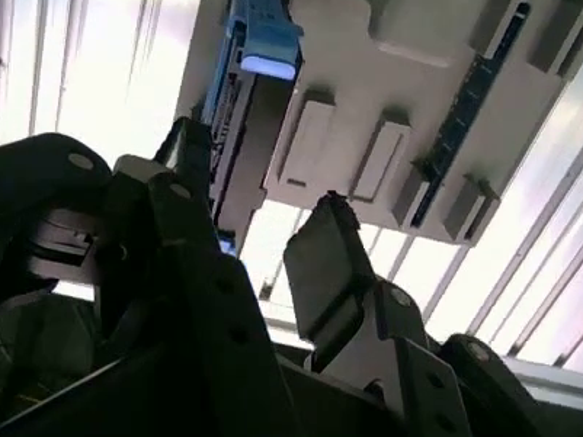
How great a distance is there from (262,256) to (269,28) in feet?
0.799

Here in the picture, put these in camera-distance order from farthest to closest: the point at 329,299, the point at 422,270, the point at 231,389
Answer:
the point at 422,270
the point at 329,299
the point at 231,389

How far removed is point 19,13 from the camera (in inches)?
12.29

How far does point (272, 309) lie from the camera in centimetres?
43.2

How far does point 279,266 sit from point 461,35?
0.251 m

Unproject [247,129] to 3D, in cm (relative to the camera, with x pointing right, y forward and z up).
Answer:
(-1.5, 19.1, 2.9)

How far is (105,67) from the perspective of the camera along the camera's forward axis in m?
0.332

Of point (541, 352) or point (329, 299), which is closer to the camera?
point (329, 299)

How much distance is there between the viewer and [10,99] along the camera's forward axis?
33.7 centimetres

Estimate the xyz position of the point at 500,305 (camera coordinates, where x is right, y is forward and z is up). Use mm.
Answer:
(152, 442, -64)

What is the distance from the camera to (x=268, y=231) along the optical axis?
0.398 metres

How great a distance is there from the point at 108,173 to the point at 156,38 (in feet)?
0.803

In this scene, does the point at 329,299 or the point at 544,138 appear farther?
the point at 544,138

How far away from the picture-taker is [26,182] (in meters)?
0.089

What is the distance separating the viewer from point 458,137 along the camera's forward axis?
13.26 inches

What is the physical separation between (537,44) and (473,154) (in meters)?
0.071

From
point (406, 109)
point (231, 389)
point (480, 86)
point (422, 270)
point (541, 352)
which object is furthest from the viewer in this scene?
point (541, 352)

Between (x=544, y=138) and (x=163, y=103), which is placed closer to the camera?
(x=163, y=103)

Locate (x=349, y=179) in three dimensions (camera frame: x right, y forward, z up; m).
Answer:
(0.036, 0.370, 0.025)

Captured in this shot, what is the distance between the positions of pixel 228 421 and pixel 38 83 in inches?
12.71

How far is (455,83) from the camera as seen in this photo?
344mm

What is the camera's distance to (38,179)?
0.301 ft

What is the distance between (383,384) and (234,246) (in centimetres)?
12.2
